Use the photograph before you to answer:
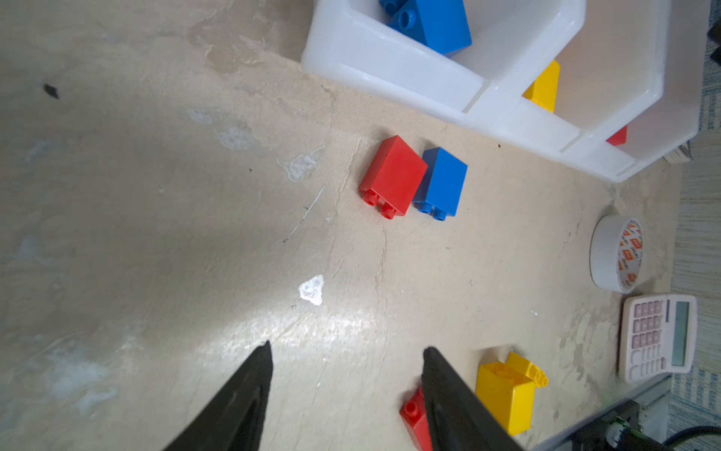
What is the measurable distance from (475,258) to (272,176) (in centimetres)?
18.3

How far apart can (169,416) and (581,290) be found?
0.425 meters

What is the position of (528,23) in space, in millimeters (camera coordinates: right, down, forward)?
(97, -98, 136)

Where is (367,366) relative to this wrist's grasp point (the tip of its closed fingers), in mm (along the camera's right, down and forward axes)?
(14, 46, 82)

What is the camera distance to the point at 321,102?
154 millimetres

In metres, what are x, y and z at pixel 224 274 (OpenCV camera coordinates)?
(-0.066, 0.028, 0.134)

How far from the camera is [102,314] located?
0.369ft

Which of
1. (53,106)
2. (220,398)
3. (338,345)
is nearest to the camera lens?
(220,398)

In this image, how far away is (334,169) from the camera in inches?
6.28

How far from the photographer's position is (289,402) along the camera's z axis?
152mm

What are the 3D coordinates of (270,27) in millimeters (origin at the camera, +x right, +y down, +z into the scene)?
(-43, -98, 139)

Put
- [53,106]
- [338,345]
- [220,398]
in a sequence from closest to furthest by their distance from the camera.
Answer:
[220,398] → [53,106] → [338,345]

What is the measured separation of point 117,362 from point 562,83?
360 mm

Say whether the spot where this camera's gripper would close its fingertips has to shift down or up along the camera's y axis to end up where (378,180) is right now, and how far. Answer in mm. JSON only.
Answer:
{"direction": "up", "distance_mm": 73}

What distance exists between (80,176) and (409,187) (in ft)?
0.544

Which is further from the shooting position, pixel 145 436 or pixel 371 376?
pixel 371 376

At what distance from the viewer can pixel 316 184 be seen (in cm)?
15.5

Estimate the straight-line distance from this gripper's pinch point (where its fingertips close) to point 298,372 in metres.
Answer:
0.076

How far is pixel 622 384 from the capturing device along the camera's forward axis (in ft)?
1.266

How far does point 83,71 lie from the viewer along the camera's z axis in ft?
0.349

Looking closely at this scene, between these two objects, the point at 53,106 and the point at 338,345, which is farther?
the point at 338,345

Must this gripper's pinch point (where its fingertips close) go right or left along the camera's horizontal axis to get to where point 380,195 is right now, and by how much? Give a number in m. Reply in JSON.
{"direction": "right", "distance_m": 0.021}

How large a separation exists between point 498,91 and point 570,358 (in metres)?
0.335

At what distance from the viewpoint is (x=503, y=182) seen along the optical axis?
9.31 inches

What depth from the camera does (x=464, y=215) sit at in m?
0.215

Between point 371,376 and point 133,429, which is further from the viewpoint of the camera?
point 371,376

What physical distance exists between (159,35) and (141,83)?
23mm
